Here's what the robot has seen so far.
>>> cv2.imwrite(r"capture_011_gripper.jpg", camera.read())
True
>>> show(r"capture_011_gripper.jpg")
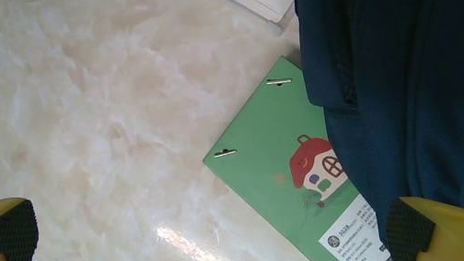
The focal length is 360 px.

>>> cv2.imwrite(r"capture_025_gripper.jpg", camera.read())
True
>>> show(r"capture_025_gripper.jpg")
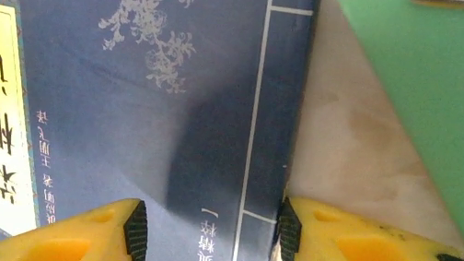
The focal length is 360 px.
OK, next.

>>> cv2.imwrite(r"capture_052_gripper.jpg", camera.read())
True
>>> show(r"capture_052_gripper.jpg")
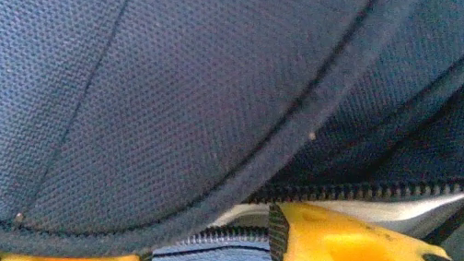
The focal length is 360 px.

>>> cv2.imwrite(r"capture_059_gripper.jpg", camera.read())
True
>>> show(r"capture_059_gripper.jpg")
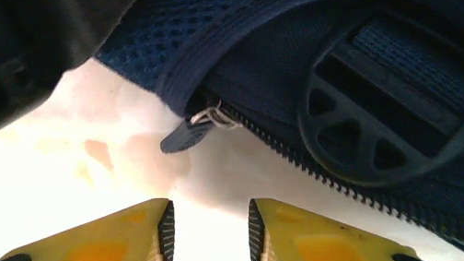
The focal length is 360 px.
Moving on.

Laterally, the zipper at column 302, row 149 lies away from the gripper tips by 2.0 cm right.
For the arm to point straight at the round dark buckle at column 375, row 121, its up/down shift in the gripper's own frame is 3.4 cm up.
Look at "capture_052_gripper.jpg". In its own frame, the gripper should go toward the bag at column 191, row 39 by 0.4 cm left and 5.2 cm up.
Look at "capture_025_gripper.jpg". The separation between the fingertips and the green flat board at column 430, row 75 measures 6.2 cm.
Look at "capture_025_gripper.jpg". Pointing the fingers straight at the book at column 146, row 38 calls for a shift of 1.7 cm left and 4.1 cm up.
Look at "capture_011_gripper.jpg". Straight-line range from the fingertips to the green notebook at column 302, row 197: 14.9 cm.
